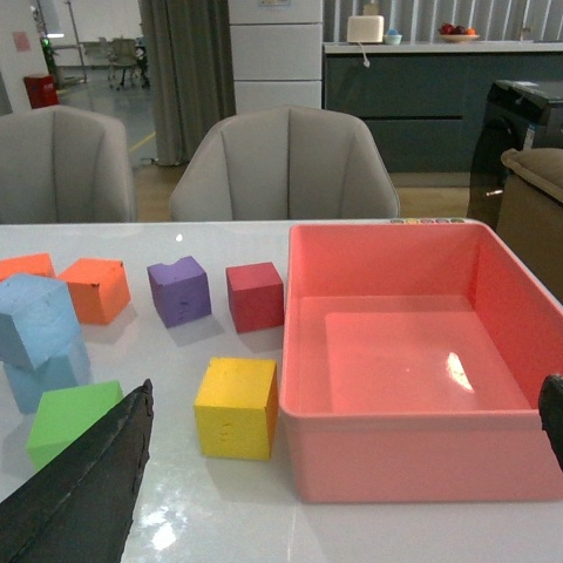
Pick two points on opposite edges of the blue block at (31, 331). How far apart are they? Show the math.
Real size ≈ 8.3 cm
Edge pixels: (6, 281), (46, 360)
Apparent size = √((46 - 6)² + (360 - 281)²) = 89 px
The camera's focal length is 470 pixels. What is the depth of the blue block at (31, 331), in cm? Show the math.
Distance = focal length × real size / apparent size = 470 × 8.3 / 89 = 43.8 cm
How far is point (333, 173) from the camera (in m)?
1.06
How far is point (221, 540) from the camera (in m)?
0.35
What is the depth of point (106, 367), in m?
0.52
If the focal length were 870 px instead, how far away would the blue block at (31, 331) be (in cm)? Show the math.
Distance = focal length × real size / apparent size = 870 × 8.3 / 89 = 81.1 cm
